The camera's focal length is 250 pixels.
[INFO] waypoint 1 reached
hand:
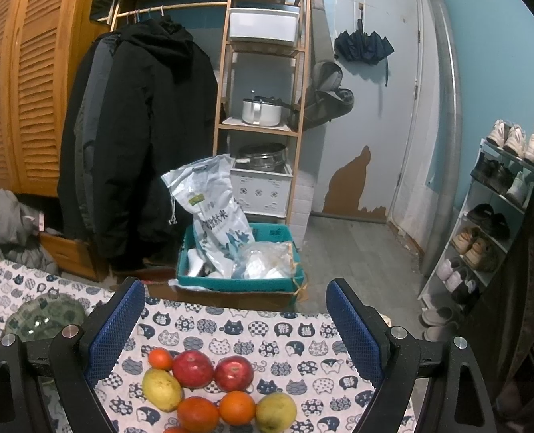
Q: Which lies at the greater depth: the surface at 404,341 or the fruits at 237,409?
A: fruits at 237,409
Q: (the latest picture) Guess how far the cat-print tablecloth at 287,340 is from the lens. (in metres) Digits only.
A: 0.467
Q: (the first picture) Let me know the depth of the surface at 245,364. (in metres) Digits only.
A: 0.365
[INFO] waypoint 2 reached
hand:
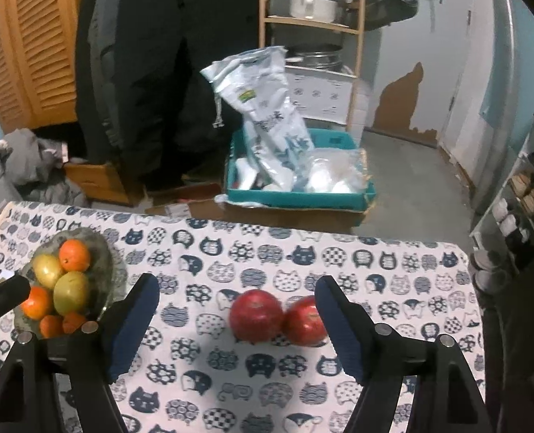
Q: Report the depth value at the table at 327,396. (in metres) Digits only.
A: 0.259
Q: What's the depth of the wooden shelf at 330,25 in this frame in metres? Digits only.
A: 0.533
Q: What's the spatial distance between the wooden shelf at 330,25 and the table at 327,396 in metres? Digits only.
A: 0.835
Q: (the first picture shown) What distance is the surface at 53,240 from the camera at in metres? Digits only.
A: 0.805
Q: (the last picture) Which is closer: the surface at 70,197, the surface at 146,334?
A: surface at 146,334
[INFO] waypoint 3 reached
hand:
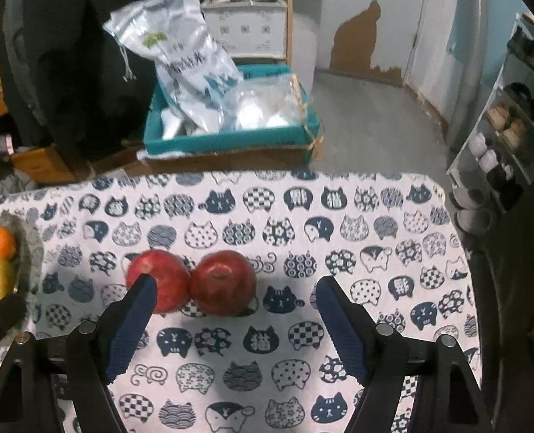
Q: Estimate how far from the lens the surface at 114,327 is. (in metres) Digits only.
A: 0.067
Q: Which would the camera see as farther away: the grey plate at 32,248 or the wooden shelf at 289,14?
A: wooden shelf
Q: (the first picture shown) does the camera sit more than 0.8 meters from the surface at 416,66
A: Yes.
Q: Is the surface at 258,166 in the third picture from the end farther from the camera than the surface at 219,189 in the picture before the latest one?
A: Yes.
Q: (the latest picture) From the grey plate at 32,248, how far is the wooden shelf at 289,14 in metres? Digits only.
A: 0.768
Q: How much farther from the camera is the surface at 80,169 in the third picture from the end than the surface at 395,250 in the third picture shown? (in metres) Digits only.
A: 0.279
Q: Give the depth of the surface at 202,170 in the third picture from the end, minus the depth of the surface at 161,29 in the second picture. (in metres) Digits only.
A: 0.283
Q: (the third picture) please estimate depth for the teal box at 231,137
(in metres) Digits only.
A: 0.440
